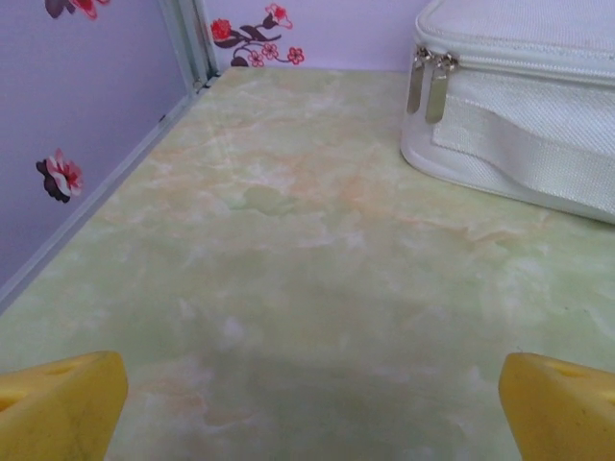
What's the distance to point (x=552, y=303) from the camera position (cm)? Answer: 18.7 centimetres
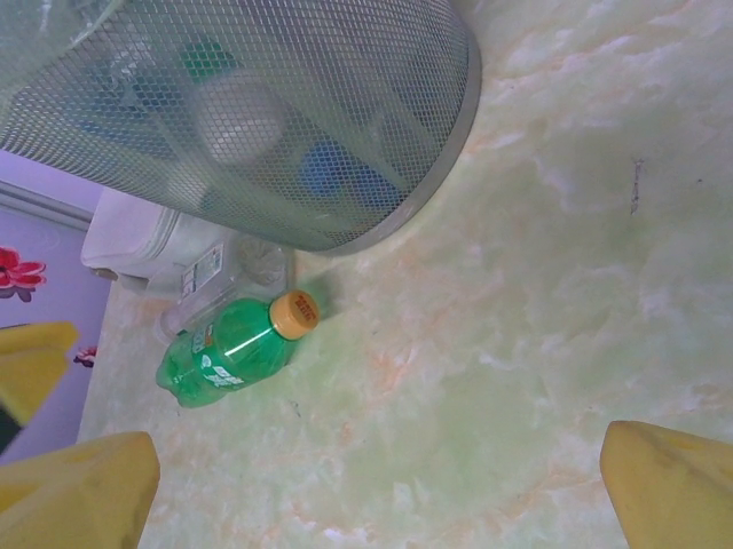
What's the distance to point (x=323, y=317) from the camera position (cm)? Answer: 33.0 centimetres
